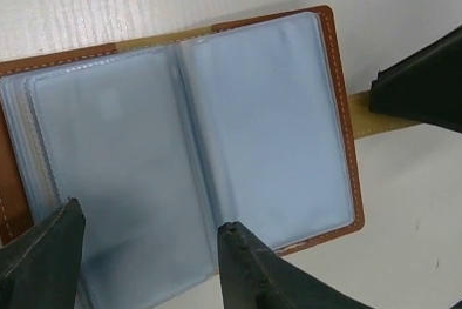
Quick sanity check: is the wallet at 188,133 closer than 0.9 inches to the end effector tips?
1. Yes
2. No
2
